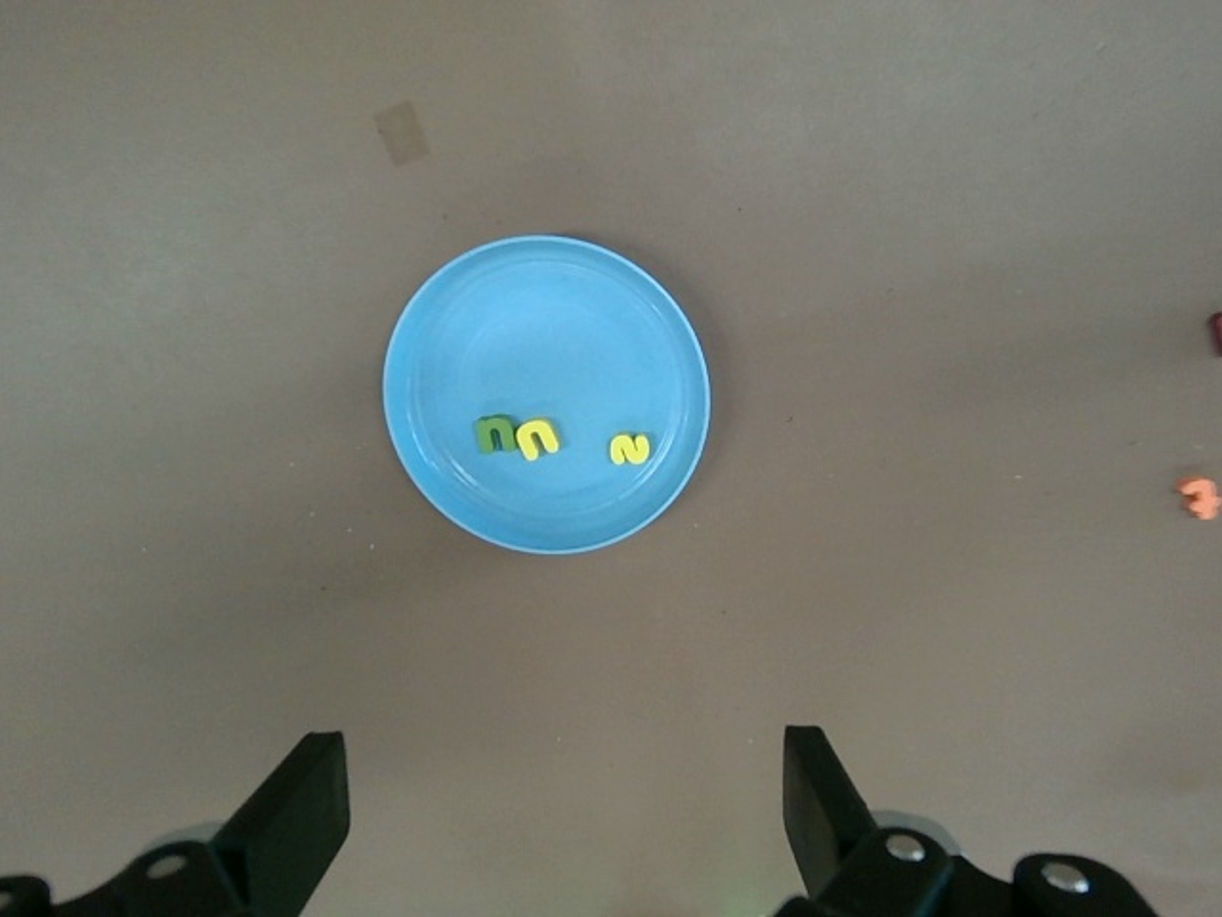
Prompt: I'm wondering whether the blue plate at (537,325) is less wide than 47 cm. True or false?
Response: True

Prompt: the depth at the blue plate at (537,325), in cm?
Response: Around 45.1 cm.

